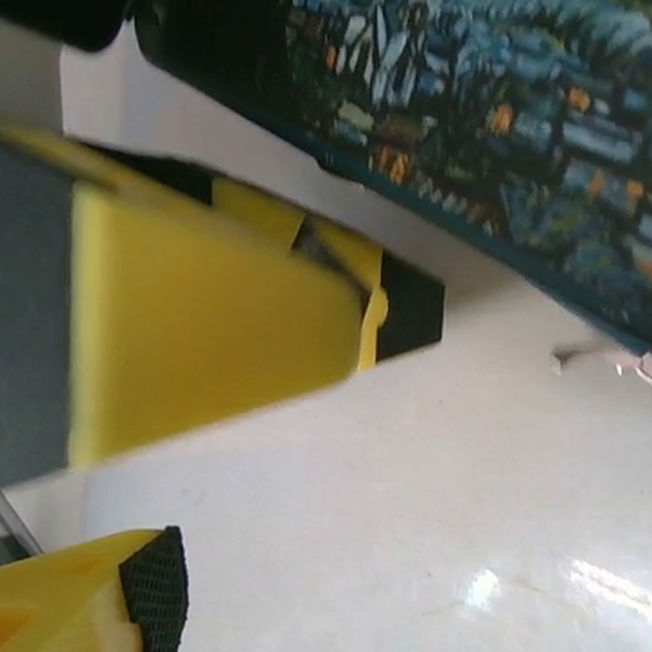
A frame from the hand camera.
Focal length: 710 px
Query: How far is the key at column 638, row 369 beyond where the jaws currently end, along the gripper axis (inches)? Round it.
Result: About 2 in
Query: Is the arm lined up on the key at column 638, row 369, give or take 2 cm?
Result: No
